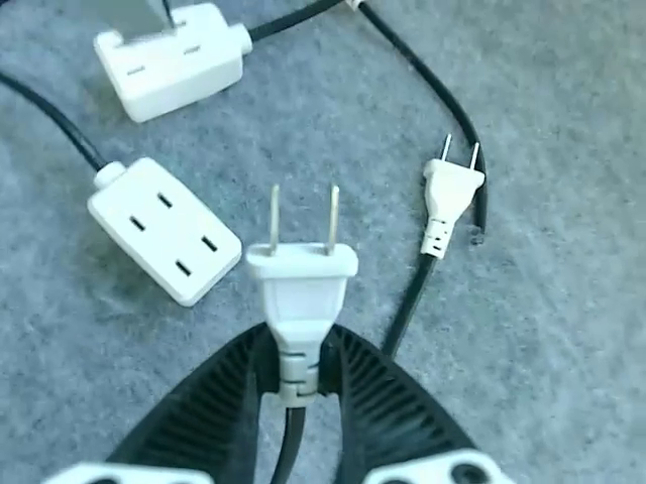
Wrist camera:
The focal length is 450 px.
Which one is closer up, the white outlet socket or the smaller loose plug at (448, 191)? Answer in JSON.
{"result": "white outlet socket"}
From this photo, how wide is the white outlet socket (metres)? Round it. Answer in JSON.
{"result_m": 0.03}
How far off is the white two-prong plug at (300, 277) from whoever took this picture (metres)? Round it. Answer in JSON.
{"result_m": 0.11}
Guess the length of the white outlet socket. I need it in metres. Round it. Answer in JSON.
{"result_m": 0.06}
